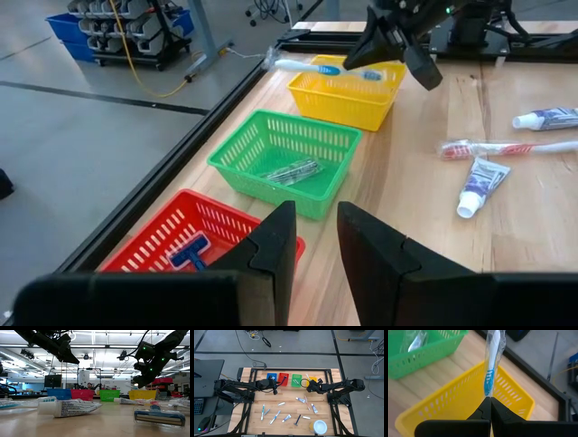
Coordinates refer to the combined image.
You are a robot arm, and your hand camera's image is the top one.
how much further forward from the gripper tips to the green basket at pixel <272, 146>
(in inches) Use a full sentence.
The remaining forward travel before the fingers are even with the green basket at pixel <272, 146> is 12.0 in.

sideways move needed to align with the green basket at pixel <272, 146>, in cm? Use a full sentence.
For the fingers to line up with the green basket at pixel <272, 146>, the hand should shift 3.9 cm to the left.

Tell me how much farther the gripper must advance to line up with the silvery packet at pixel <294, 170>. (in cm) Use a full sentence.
The approach-axis offset between the TCP and the silvery packet at pixel <294, 170> is 24.7 cm.

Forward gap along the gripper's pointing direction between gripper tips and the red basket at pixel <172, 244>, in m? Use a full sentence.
The approach depth from the fingertips to the red basket at pixel <172, 244> is about 0.161 m.

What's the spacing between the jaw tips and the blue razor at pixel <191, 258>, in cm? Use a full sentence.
The Euclidean distance from the gripper fingertips to the blue razor at pixel <191, 258> is 23.3 cm.

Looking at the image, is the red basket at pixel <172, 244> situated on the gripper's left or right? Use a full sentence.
To center on the red basket at pixel <172, 244>, the arm must translate left.

